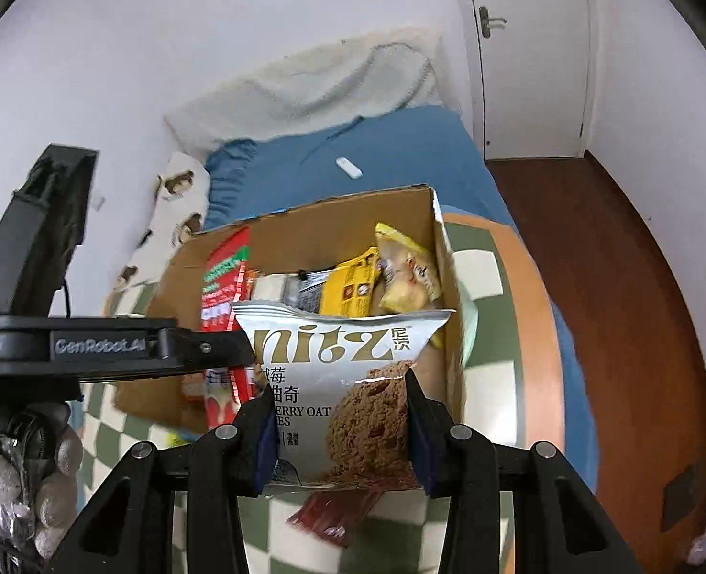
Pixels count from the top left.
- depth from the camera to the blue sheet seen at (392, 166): 105.1 centimeters
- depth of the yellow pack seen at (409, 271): 27.4 centimeters
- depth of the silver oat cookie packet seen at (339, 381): 10.3 centimeters
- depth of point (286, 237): 34.8 centimeters
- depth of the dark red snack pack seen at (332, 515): 21.6 centimeters
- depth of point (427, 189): 28.1 centimeters
